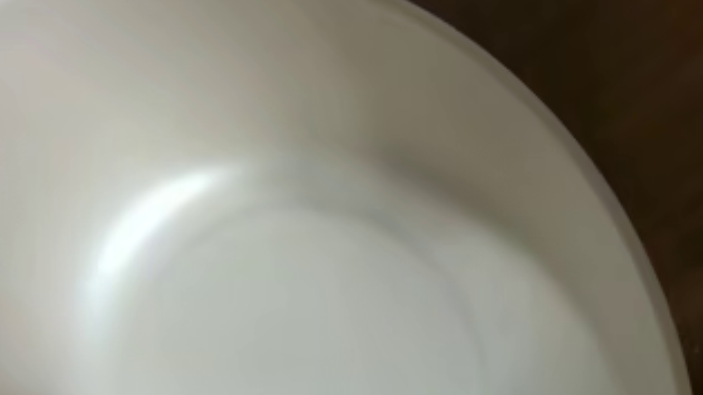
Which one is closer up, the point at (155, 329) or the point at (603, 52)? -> point at (603, 52)
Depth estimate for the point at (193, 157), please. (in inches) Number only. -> 6.9
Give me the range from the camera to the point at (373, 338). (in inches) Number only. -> 6.9
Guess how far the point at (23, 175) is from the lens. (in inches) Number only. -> 6.4
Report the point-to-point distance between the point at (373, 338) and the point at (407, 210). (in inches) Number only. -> 1.3
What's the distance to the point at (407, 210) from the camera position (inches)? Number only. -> 6.8
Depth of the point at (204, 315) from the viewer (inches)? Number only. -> 7.3
